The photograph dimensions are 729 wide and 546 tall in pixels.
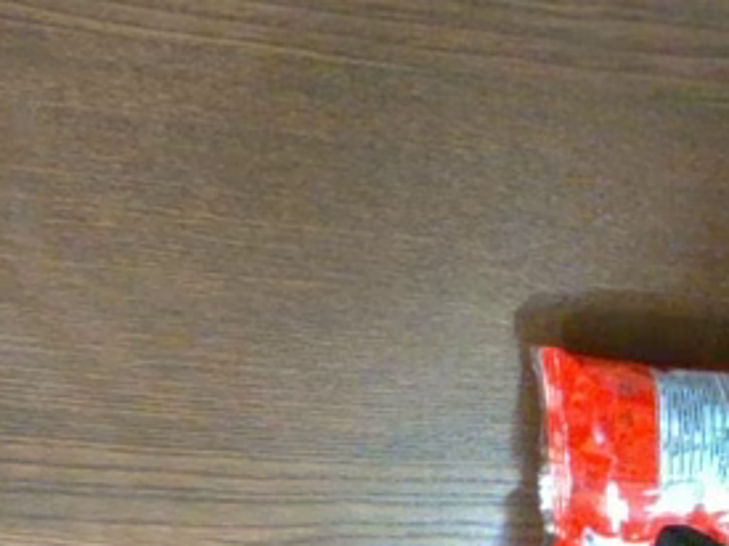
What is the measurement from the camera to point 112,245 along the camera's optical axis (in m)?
0.27

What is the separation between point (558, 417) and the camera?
283 millimetres

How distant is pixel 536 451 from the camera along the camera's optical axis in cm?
30.6

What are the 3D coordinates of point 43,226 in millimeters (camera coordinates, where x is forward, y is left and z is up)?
(268, 104, 15)

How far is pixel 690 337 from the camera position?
0.30 meters

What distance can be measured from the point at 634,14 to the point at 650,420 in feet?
0.40

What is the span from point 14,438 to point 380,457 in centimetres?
12.7

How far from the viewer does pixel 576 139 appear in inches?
11.10

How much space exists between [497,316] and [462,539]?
8.2cm

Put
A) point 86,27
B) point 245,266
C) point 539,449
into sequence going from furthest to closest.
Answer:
point 539,449 → point 245,266 → point 86,27

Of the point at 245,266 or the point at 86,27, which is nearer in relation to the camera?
the point at 86,27

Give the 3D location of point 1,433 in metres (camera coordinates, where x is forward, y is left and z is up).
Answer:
(0.283, 0.126, -0.056)

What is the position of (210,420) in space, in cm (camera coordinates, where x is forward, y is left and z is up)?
(29.0, 5.3, -5.0)

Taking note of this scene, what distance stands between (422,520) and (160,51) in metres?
0.18

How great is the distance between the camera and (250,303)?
282mm

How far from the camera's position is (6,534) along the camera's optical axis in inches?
11.49

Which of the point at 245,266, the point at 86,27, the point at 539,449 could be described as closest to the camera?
the point at 86,27

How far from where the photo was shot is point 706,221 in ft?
0.96

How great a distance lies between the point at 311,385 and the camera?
29.2 centimetres

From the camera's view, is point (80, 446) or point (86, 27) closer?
point (86, 27)

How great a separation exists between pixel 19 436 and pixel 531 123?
7.82 inches

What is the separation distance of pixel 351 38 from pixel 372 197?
0.05 meters
